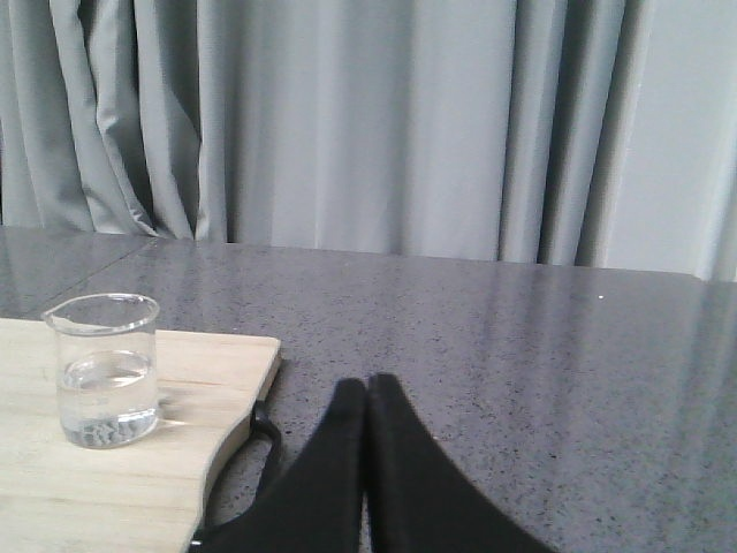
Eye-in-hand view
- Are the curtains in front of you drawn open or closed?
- The curtains are mostly drawn closed.
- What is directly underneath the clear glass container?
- A light wooden board
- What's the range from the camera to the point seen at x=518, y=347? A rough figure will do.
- about 458mm
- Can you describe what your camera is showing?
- A clear glass container of liquid stands on a pale wooden board at the left of a speckled grey surface, with light grey curtains behind and a dark pointed shape at the bottom of the view.
